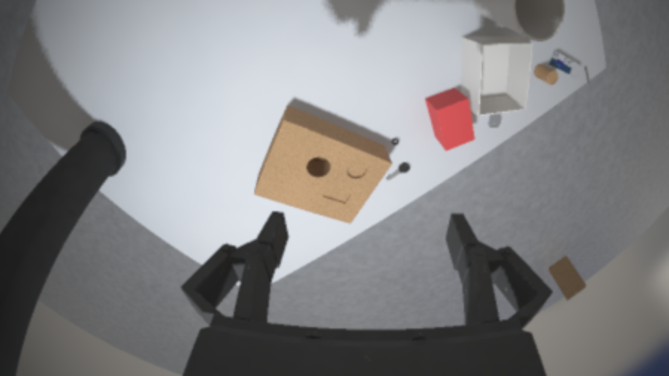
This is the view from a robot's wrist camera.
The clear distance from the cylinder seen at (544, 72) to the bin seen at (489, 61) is 0.052m.
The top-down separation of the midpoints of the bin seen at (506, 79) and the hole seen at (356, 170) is 0.225m.
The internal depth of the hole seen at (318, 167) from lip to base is 0.038m.
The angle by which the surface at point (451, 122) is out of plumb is 90°.
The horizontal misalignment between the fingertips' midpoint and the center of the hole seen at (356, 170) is 0.098m.
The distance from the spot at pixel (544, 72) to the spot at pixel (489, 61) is 0.092m.
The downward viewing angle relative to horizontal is 52°.
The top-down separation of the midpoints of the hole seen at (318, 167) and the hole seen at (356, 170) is 0.049m.
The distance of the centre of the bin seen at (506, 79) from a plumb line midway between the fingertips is 0.212m.
